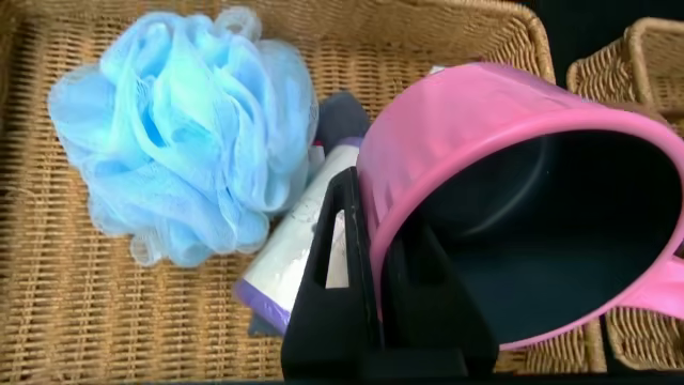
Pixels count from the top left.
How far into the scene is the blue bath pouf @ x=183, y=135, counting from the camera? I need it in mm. 157 millimetres
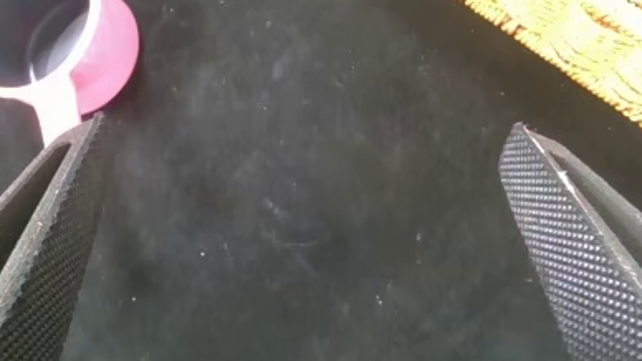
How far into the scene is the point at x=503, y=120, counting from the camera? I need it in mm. 267 millimetres
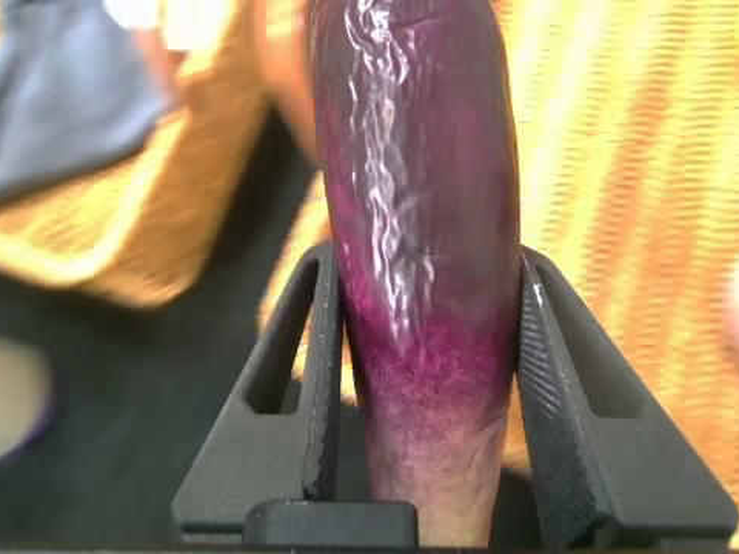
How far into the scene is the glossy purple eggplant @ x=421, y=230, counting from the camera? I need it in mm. 97 millimetres
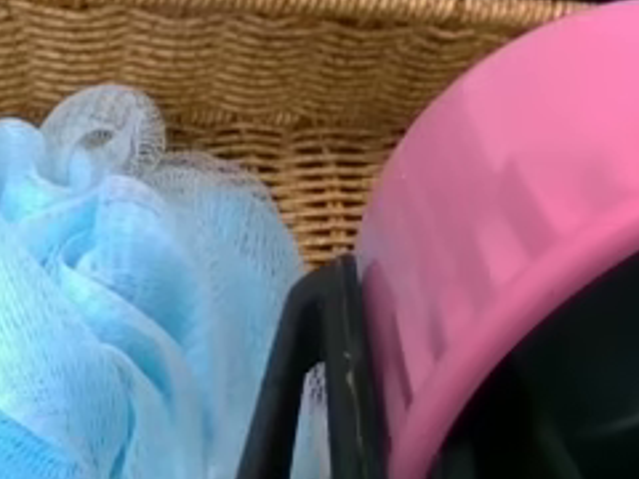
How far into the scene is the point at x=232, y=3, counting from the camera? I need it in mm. 240 millimetres
